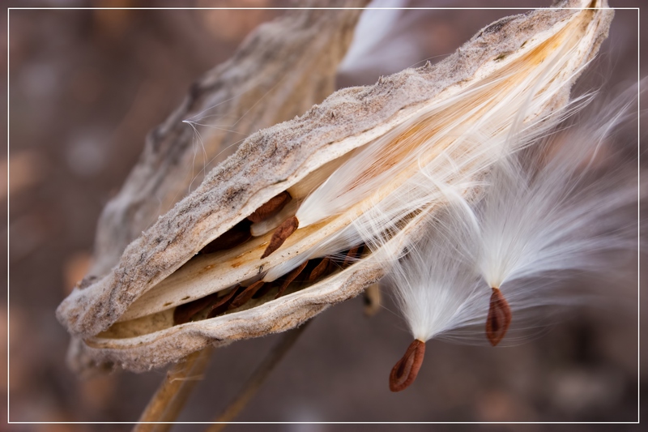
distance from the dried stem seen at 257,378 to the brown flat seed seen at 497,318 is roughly 49 mm
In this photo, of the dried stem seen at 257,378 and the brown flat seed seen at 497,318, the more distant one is the dried stem.
